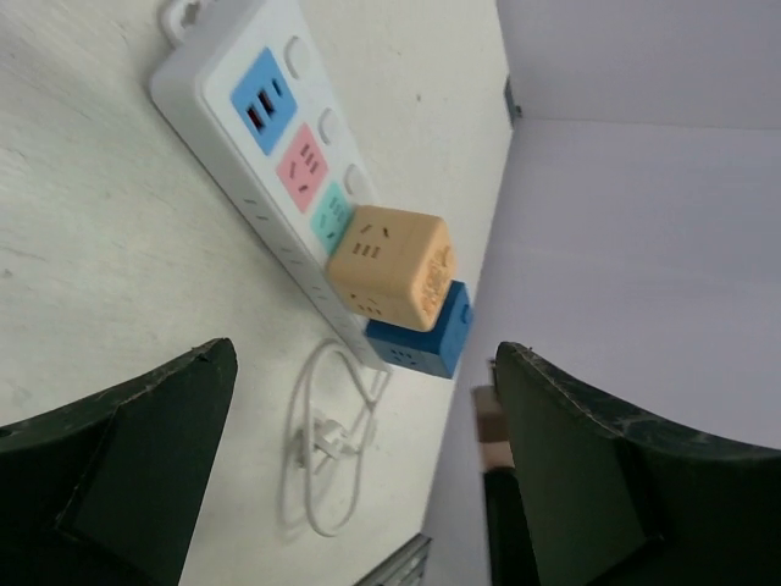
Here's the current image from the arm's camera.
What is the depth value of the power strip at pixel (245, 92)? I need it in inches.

7.9 in

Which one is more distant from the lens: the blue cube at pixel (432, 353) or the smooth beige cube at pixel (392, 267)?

the blue cube

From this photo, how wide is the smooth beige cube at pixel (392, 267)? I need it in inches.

2.9 in

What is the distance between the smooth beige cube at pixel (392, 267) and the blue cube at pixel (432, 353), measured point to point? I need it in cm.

8.9 cm

